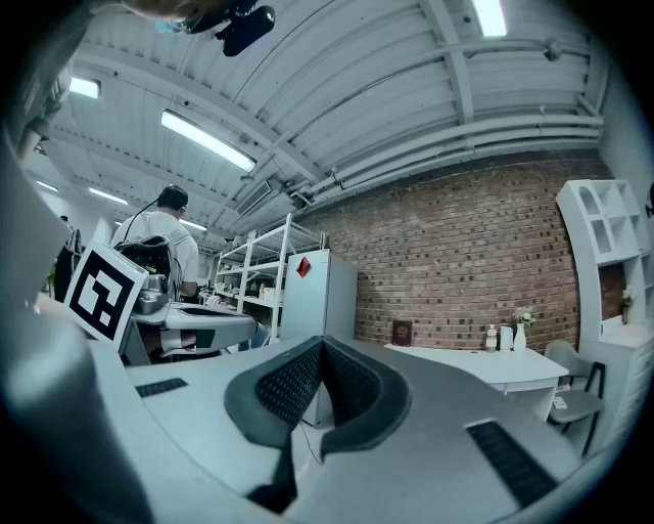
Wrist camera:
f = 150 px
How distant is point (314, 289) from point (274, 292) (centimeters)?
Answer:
Roughly 56.7 centimeters
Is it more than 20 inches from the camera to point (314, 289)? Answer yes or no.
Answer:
Yes
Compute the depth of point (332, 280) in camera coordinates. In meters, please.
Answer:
Roughly 1.265 meters
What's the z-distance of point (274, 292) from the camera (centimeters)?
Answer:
Roughly 156.9 centimeters
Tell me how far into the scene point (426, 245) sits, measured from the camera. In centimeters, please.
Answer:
Roughly 131.2 centimeters
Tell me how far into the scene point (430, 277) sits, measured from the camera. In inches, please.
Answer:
Roughly 48.1 inches
